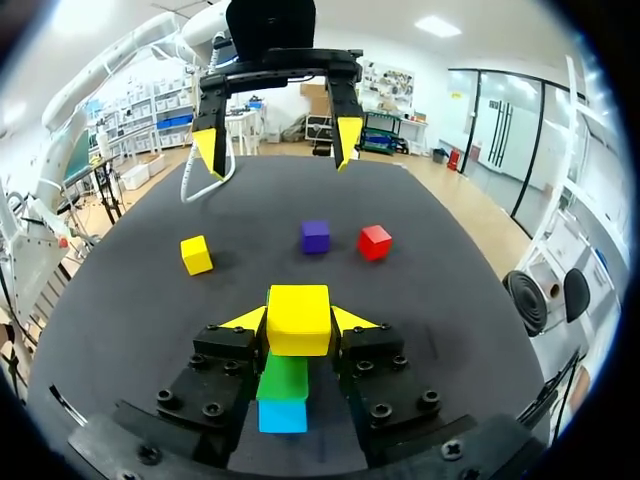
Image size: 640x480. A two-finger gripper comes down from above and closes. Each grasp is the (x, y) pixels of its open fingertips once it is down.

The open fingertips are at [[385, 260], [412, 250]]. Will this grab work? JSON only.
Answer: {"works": false, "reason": "slips"}

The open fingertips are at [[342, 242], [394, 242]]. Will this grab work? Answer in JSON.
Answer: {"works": true}

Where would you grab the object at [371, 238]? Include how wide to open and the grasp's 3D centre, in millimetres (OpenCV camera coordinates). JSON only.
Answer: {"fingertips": [[357, 235], [387, 260]], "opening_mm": 56, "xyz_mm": [85, 19, 265]}

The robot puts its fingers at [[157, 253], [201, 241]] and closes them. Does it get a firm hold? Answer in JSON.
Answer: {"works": false, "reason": "misses"}

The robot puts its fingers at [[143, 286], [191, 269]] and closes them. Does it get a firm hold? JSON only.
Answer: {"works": false, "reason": "finger_hits_object"}

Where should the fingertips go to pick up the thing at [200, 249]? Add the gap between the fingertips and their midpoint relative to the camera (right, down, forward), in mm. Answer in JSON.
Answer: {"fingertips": [[179, 266], [218, 254]], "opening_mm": 52, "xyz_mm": [-129, 33, 229]}

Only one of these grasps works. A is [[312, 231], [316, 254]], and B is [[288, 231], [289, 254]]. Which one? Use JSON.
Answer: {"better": "A", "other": "misses"}

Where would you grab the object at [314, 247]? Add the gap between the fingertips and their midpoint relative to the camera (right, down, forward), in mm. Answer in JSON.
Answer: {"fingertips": [[298, 230], [332, 255]], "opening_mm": 62, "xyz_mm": [10, 12, 268]}

